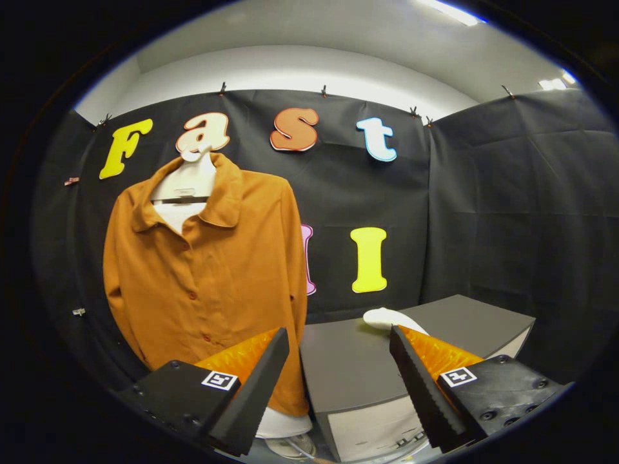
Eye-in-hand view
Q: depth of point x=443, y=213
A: ~90.4 cm
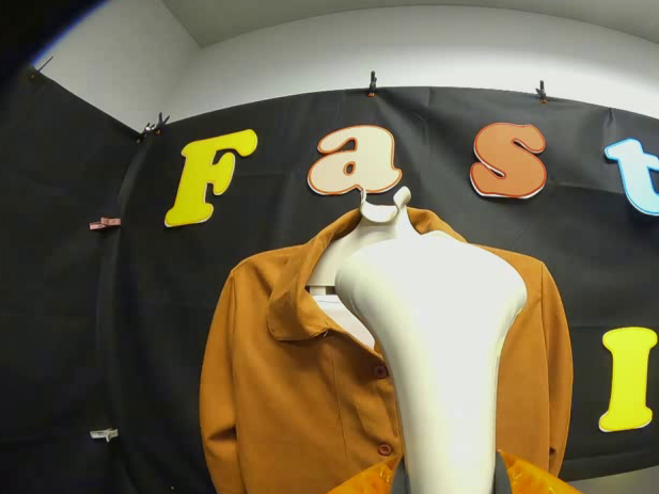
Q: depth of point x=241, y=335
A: ~37.1 cm
